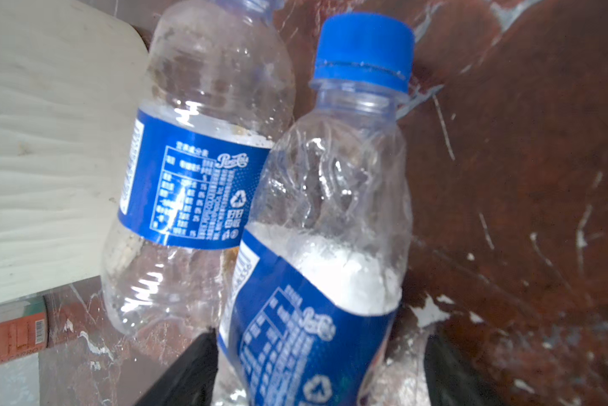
Input: you need to point at the bottle at <215, 113> - up or down in your camera picture? Use a full sentence.
Output: To line up on the bottle at <215, 113>, the camera view shows the gripper should go up.
Input: Tell me the sideways offset of the bottle at <215, 113> relative to the end effector. Use a full sentence.
Output: Measured left/right from the fingertips, the bottle at <215, 113> sits 34 millimeters left.
Input: How deep is the bottle at <215, 113> relative to the fingertips, in the gripper's pointing direction? Use a full sentence.
Output: Moving straight along its axis, the tool tip reaches the level of the bottle at <215, 113> after 40 millimeters.
